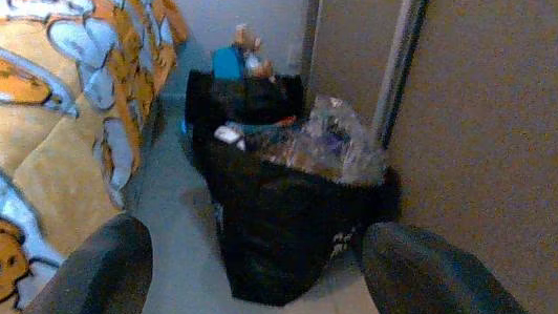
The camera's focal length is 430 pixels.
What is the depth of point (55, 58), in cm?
62.9
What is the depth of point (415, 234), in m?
0.089
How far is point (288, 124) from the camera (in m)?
1.042
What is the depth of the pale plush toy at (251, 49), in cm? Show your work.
Real size ≈ 17.3 cm
Edge pixels: (240, 24), (263, 77)
Size in the image = √((263 - 240)² + (77 - 24)²) = 58 px
Depth = focal length · real size / size in the image = 430 · 17.3 / 58 = 128.3 cm
